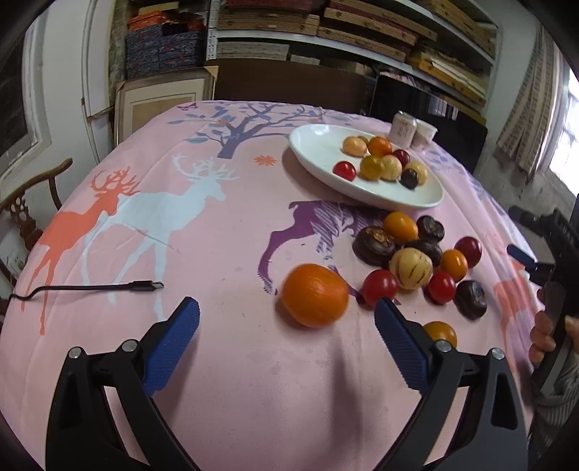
When the point at (412,124) and the pink tablecloth at (224,380) are compared by camera distance, the farther is the point at (412,124).
Of the point at (296,422) and the point at (429,121), the one with the larger depth is the point at (429,121).
The 3D distance between the point at (143,403) and the pink tablecloth at (224,380) comes to 3.5 in.
